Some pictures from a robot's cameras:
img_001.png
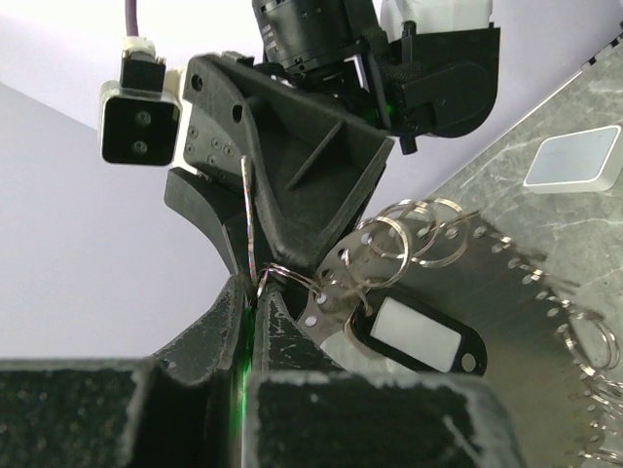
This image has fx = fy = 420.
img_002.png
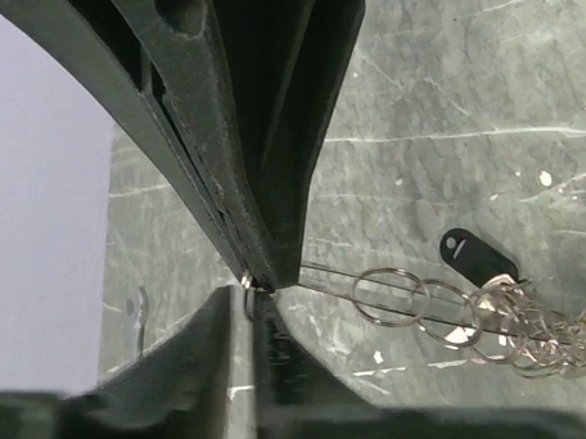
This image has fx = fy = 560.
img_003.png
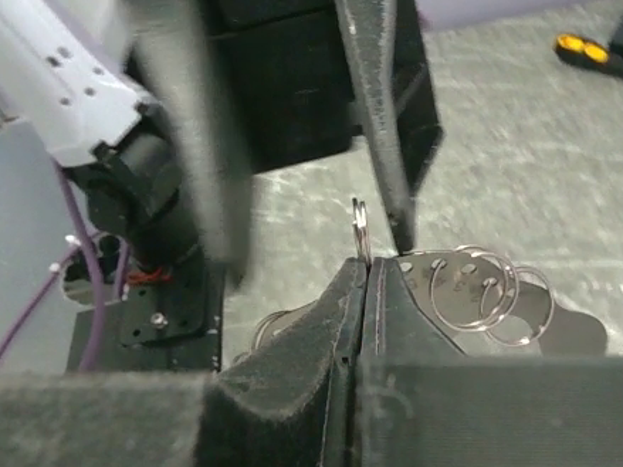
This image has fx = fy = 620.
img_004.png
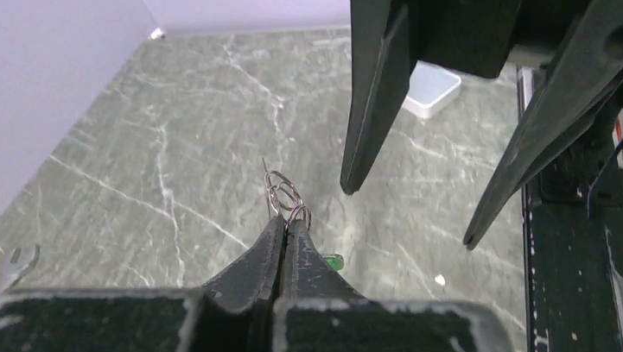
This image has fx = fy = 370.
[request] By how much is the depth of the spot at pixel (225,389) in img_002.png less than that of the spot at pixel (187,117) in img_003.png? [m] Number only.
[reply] 0.077
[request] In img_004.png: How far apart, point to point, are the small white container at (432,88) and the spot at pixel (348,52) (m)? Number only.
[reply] 0.178
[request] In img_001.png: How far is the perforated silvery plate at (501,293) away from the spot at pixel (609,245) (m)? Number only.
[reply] 0.375
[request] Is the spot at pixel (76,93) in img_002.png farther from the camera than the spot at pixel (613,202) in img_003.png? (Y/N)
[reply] Y
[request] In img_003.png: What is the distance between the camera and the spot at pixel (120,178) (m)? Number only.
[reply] 0.469
